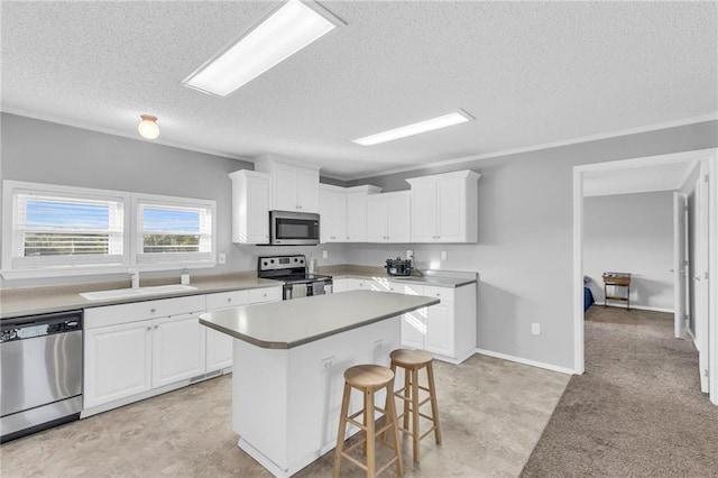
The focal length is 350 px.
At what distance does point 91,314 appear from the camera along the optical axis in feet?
8.82

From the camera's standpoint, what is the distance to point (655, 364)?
12.8 ft

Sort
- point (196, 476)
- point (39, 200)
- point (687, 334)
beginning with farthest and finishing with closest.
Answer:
point (687, 334)
point (39, 200)
point (196, 476)

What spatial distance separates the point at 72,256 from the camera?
313cm

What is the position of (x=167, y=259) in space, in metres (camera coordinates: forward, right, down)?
(3.74, -2.04, 0.22)

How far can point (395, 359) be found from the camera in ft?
7.75

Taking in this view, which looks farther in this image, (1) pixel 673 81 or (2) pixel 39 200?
(2) pixel 39 200

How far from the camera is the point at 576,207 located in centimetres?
363

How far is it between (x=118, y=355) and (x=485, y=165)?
13.7 ft

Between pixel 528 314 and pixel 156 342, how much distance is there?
3.77 metres

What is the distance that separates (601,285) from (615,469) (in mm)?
6417

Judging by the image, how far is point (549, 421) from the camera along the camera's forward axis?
2.68m

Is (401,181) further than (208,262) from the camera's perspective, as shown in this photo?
Yes

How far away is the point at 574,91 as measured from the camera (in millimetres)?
2451

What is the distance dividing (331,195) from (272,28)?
3.52 meters

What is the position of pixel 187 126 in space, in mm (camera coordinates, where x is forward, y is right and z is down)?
(3203, -1562, -1029)

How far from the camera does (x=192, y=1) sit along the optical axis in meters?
1.53

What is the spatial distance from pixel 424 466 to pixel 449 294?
2.03 meters

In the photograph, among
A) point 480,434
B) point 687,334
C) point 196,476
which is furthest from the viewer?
point 687,334

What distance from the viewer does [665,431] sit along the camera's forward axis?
254cm

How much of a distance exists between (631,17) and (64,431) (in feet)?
14.0

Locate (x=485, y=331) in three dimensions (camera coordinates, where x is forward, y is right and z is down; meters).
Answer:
(4.27, 1.53, 1.13)

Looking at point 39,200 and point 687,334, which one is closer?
point 39,200
